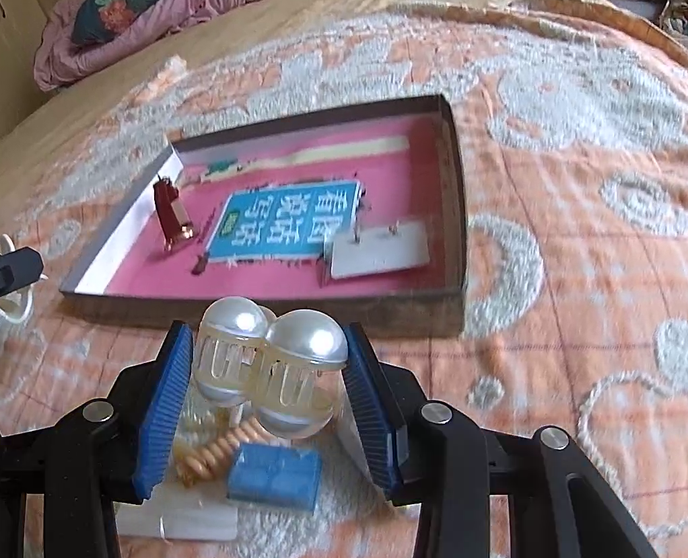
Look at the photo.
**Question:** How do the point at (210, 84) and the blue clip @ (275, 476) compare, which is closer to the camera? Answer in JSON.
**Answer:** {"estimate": "blue clip @ (275, 476)"}

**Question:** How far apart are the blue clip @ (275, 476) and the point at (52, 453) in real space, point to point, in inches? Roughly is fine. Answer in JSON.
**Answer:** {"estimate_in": 6}

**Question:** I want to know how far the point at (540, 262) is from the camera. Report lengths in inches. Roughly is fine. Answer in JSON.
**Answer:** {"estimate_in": 9}

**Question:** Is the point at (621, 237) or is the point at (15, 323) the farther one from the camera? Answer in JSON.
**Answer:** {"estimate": "point at (15, 323)"}

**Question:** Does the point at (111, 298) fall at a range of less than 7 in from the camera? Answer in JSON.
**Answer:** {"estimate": false}

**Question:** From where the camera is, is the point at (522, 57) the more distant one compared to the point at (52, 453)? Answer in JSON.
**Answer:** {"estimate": true}

